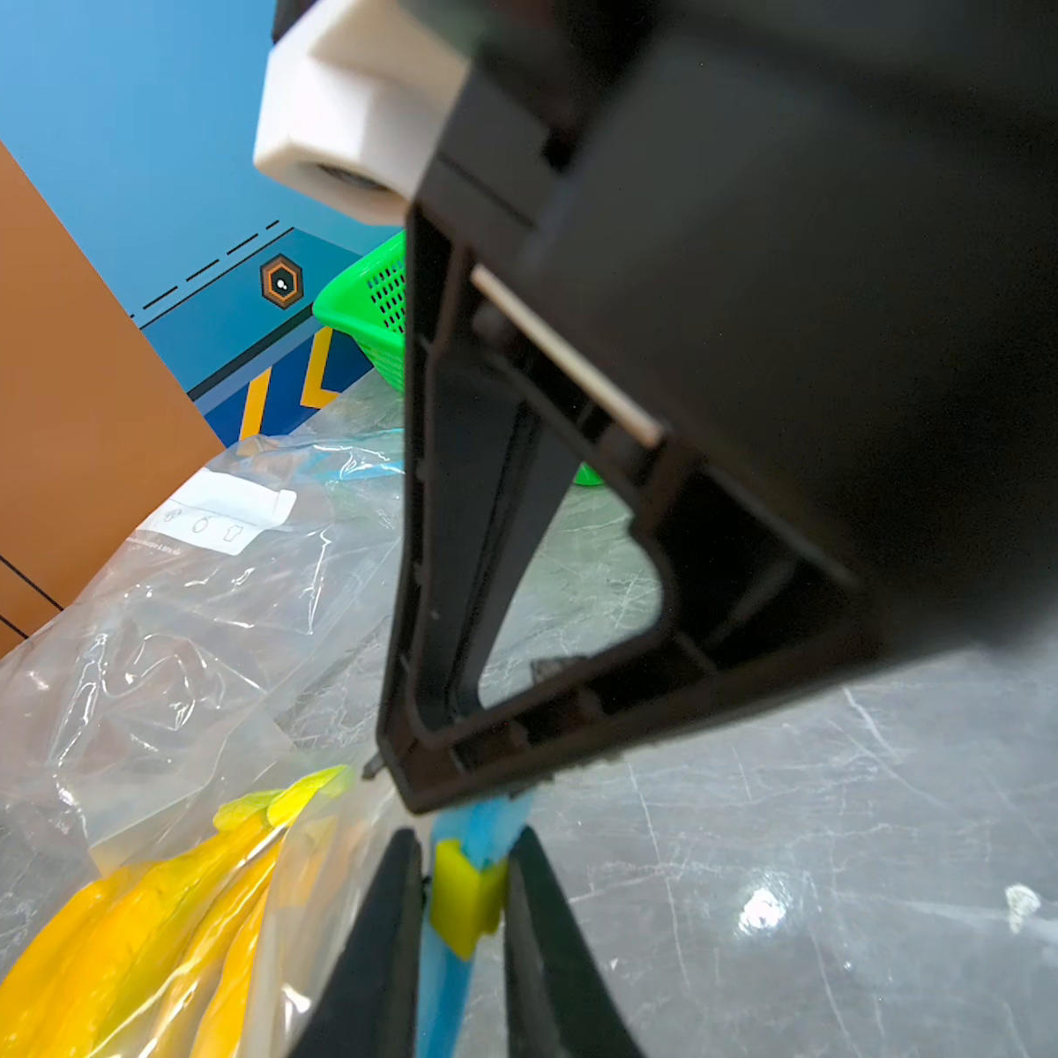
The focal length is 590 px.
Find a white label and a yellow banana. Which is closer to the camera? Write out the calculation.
White label: at (222, 509), depth ≈ 40.3 cm
Yellow banana: at (75, 916), depth ≈ 23.9 cm
Depths: 23.9 < 40.3
Closer to the camera: yellow banana
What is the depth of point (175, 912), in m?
0.22
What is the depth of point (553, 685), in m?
0.08
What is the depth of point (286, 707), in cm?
34.7
